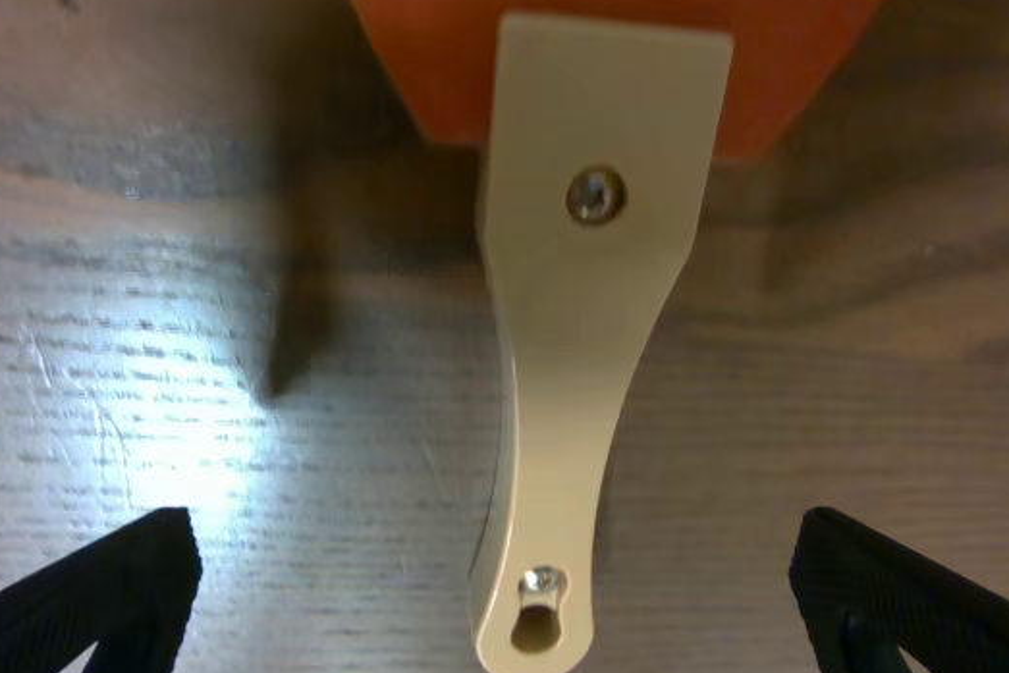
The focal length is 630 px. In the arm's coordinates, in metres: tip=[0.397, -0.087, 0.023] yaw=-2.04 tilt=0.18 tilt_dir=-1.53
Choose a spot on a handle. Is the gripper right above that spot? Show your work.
Handle: pixel (496, 604)
Going straight down, the gripper lands at: (463, 447)
Error right in the picture: about 0.005 m
Error up in the picture: about -0.028 m
Picture right, in the arm's axes = (cos(yaw), sin(yaw)) = (cos(-2.04), sin(-2.04)) = (-0.452, -0.892)
Picture up, in the arm's axes = (-sin(yaw), cos(yaw)) = (0.892, -0.452)
Move = error right * picture right + error up * picture up = 0.005 * (-0.452, -0.892) + (-0.028) * (0.892, -0.452) = (-0.027, 0.008) m
Goal = tip + move = (0.397, -0.087) + (-0.027, 0.008) = (0.370, -0.079) m
Length of the move = sqrt((-0.027)^2 + 0.008^2) = 0.028 m
Lined up (within 0.02 m)? 0.028 >= 0.02, so no
